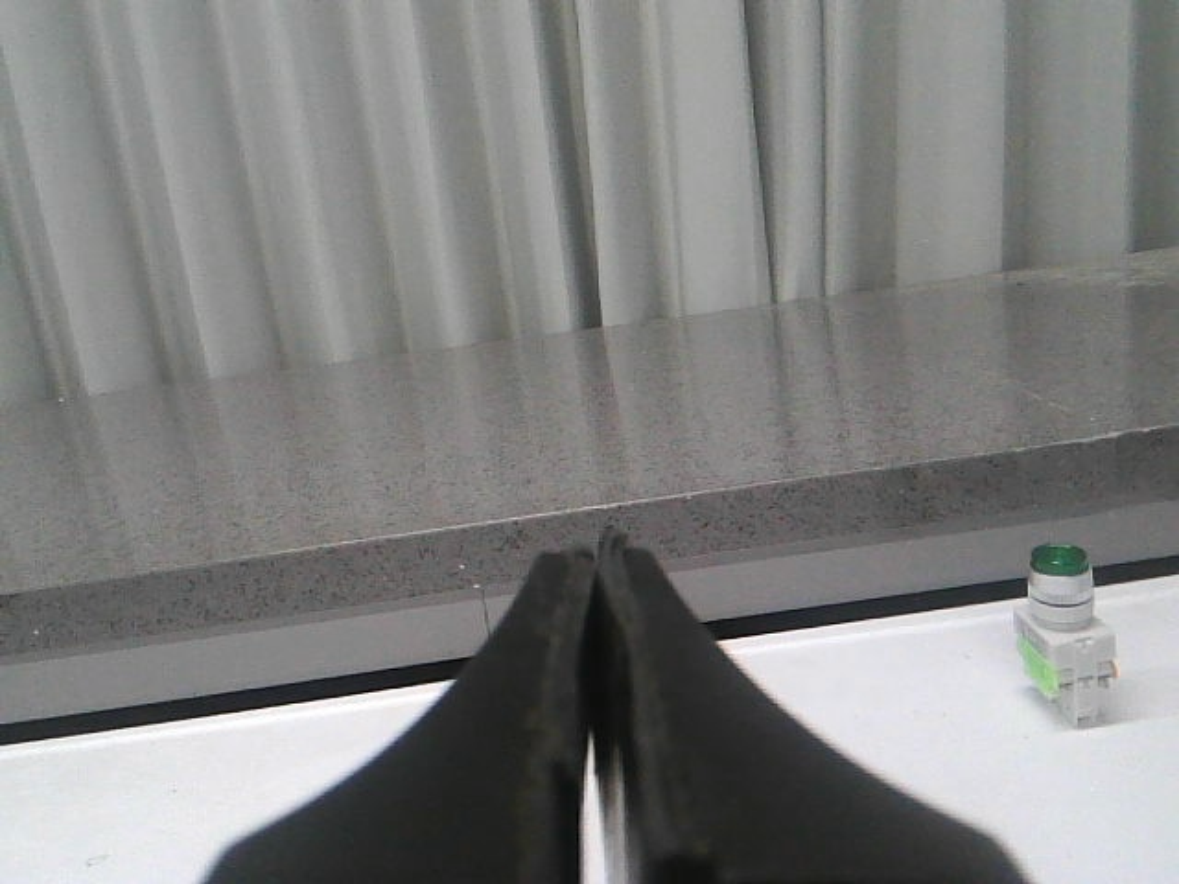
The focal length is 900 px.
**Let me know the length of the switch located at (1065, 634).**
8.8 cm

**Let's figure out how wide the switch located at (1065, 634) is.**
4.0 cm

